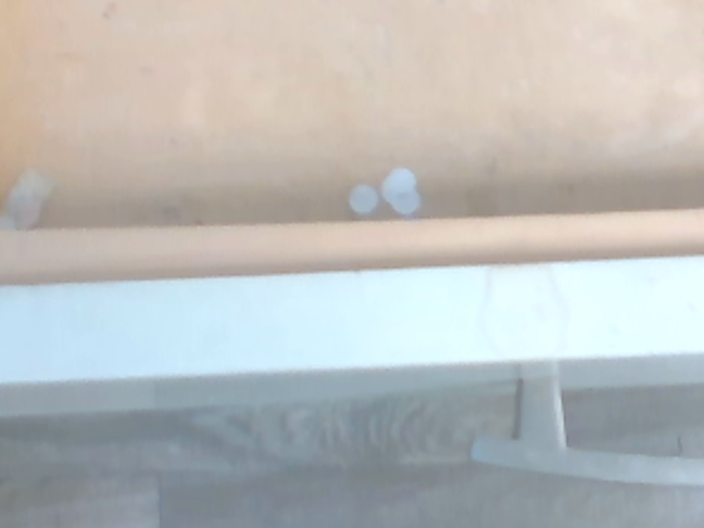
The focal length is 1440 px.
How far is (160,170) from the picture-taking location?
1.292ft

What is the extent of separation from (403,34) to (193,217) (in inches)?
2.99

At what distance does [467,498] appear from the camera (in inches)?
42.87

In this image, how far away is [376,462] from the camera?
3.592ft

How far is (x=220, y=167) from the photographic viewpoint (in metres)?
0.394

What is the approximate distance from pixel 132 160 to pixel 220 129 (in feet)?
0.082

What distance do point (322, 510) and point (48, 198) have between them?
0.731 m

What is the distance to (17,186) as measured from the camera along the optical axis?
1.289 feet

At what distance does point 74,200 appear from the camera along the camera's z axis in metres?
0.393

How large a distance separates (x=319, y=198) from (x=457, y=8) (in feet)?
0.211

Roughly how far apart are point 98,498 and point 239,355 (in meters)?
0.849

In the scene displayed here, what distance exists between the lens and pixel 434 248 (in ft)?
0.982

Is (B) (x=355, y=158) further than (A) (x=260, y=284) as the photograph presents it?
Yes

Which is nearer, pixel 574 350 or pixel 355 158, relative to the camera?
pixel 574 350

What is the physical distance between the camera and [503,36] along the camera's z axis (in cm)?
39.6

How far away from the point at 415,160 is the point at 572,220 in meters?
0.098

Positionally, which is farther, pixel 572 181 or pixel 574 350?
pixel 572 181

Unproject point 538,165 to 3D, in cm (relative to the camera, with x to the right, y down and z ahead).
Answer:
(5.1, -2.7, 39.2)

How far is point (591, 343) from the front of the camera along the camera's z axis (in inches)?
11.16

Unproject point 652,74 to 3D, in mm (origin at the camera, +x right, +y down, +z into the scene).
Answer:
(82, -52, 394)

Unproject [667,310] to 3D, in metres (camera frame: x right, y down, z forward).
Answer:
(0.062, 0.009, 0.284)
